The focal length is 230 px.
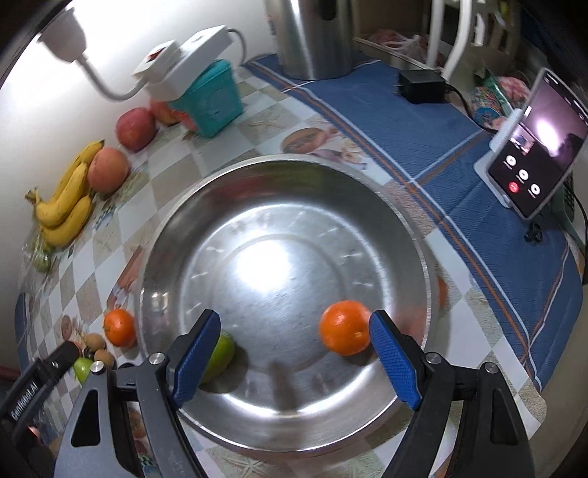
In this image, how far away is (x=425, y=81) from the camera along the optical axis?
19.4 centimetres

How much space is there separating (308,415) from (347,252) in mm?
133

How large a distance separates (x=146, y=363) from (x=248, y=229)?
148 mm

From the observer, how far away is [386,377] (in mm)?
129

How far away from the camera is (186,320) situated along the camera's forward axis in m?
0.179

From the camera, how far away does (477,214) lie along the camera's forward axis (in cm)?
16.7

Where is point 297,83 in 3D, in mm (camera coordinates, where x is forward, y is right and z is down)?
(270, 8, -256)

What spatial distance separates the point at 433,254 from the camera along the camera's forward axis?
0.534 ft

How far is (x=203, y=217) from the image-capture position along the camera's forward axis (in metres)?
0.194

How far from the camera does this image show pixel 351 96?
9.55 inches

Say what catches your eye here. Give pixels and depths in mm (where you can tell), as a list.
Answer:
- orange [345, 333]: 130 mm
- steel kettle [312, 37]
- teal box [211, 101]: 208 mm
- bowl [257, 173]: 185 mm
- green fruit [222, 355]: 140 mm
- stand [499, 139]

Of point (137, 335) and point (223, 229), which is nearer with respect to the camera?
point (137, 335)

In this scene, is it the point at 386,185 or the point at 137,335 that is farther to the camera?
the point at 386,185

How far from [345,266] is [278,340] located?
3.08 inches

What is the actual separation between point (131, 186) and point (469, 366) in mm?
442

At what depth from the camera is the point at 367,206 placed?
0.165 meters

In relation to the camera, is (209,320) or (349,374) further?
(349,374)

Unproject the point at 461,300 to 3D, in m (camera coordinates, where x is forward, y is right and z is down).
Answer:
(0.146, 0.141, 0.039)
